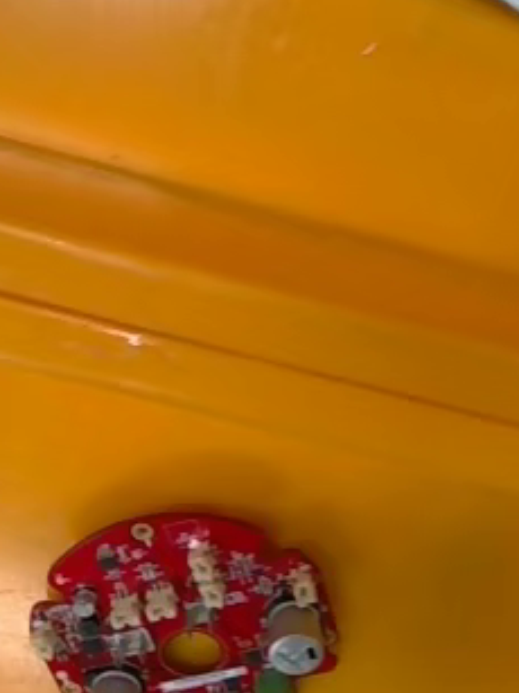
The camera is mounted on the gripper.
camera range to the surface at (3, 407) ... 26.2 cm.
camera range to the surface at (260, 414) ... 19.2 cm.
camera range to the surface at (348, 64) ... 22.9 cm.
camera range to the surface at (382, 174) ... 23.8 cm.
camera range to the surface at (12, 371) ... 25.8 cm.
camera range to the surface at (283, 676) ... 27.9 cm.
